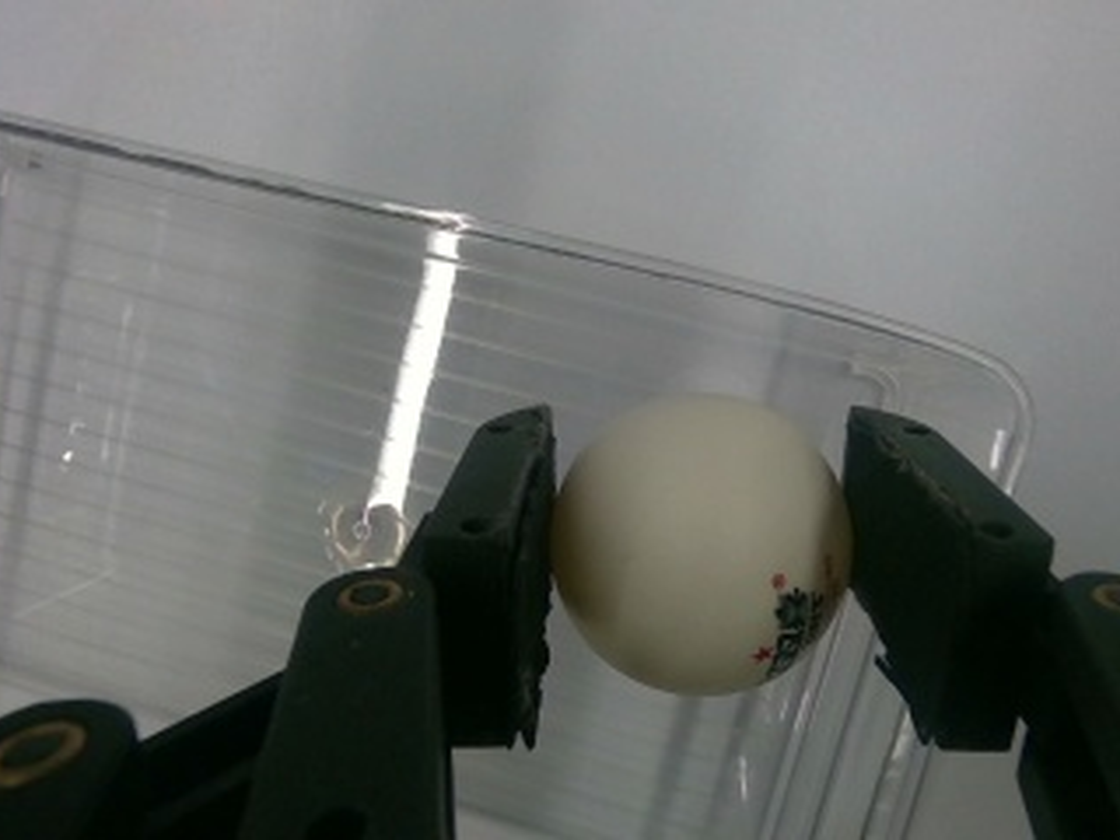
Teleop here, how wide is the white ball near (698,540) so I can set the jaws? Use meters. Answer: About 0.033m.
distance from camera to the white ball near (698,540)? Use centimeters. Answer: About 7.6cm.
